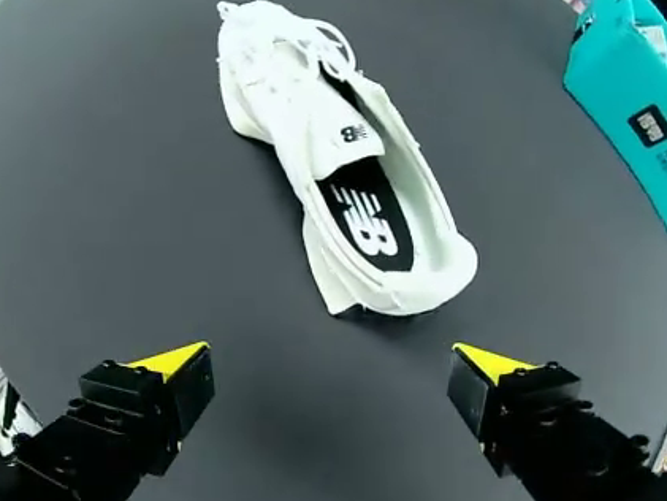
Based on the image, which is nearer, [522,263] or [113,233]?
[113,233]

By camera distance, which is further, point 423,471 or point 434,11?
point 434,11

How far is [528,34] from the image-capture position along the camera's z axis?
0.344 meters

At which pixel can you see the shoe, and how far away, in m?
(333, 164), 0.185 m

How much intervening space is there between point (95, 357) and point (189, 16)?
35.7 centimetres

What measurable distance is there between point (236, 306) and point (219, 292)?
0.018m

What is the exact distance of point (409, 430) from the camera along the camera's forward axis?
253mm

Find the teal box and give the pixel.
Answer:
(650, 141)

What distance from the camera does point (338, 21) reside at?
29.7cm

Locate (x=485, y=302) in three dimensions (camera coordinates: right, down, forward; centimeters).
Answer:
(13.7, 4.8, 27.7)

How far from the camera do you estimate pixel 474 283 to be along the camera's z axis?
27.8cm

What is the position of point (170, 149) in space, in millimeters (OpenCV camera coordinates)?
(-142, -86, 255)

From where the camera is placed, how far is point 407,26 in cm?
30.9

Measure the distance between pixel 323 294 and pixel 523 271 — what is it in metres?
0.195

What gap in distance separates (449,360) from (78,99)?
17.56 inches

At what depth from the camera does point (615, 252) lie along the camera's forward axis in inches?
12.33

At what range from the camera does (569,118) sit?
32.9 cm

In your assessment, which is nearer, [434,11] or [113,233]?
[113,233]

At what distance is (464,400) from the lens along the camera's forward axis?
0.101 meters
